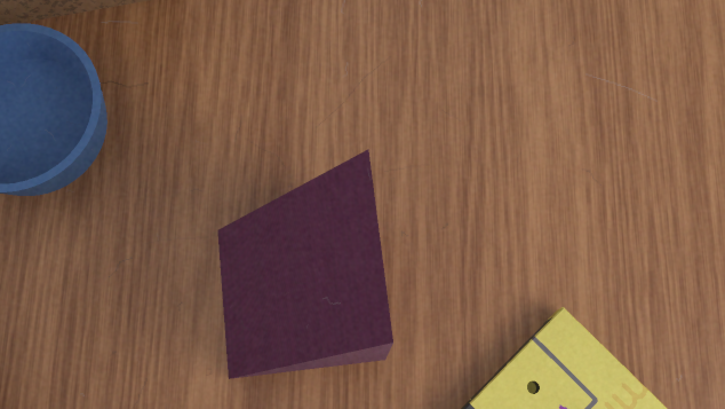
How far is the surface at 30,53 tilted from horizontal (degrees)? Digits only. 77
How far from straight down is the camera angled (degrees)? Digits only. 15
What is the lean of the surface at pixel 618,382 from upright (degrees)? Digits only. 90
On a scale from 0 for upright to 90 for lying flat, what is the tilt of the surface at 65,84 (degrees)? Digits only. 90
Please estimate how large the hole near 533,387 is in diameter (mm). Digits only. 5
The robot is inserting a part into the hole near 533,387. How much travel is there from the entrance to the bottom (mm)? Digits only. 6
